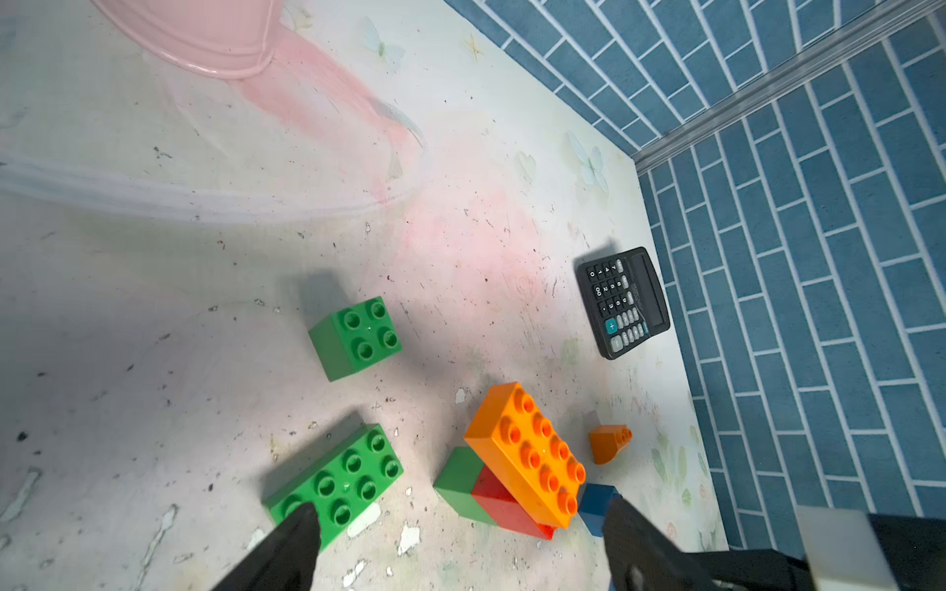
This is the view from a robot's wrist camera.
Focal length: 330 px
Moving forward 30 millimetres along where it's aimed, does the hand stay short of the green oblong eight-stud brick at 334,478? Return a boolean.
True

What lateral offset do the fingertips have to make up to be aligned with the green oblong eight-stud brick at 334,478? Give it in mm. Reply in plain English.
The lateral move that lines the hand up with the green oblong eight-stud brick at 334,478 is 65 millimetres left.

